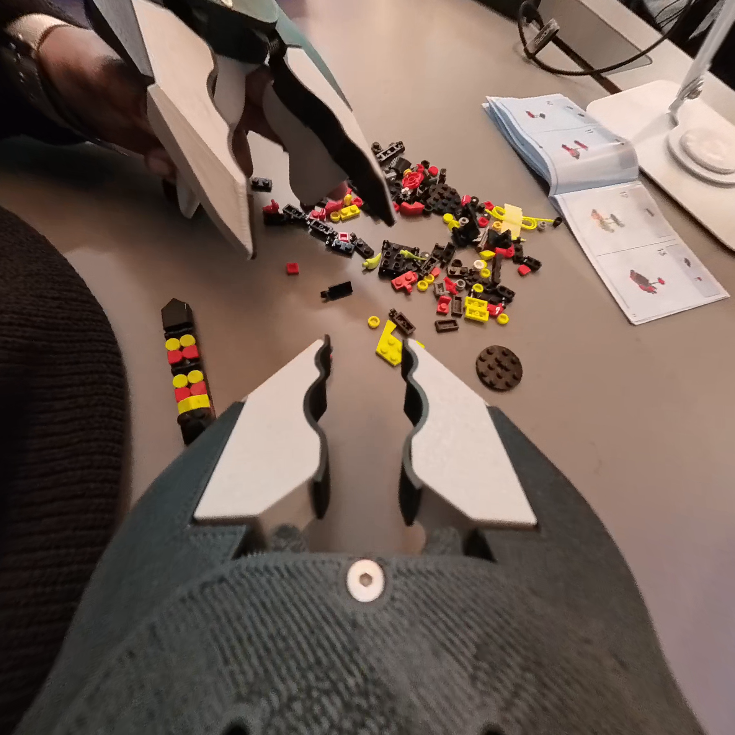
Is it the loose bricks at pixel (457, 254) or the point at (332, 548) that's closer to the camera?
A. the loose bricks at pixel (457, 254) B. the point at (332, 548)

B.

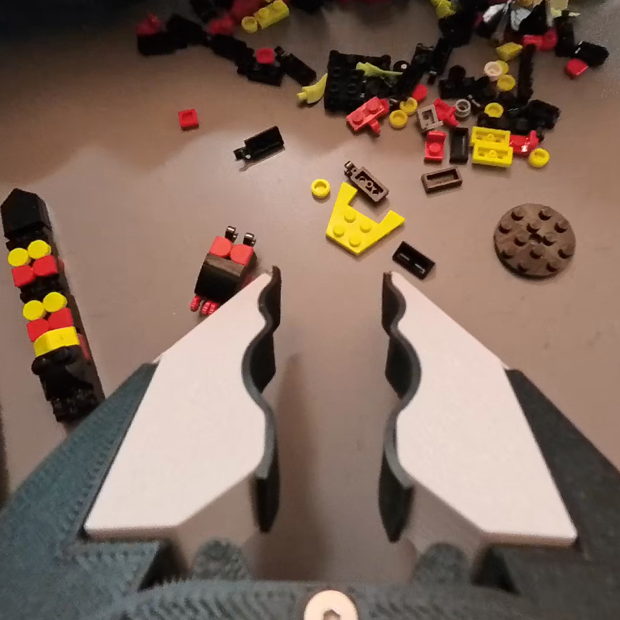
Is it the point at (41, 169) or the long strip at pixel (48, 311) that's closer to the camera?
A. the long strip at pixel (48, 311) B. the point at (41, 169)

A.

